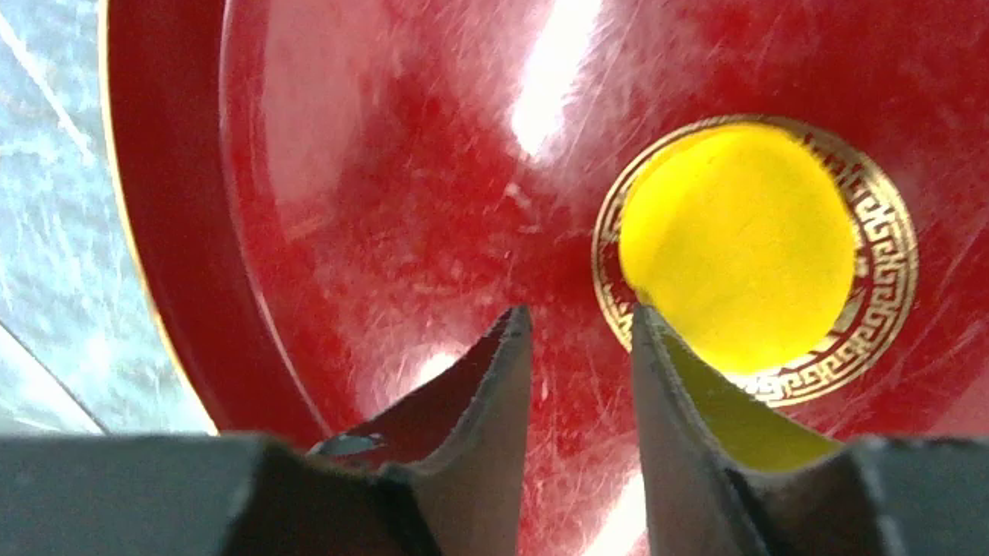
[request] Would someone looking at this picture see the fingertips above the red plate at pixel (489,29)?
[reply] no
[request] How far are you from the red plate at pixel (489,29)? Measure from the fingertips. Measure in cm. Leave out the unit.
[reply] 6.8
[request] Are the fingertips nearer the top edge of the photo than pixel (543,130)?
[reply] no
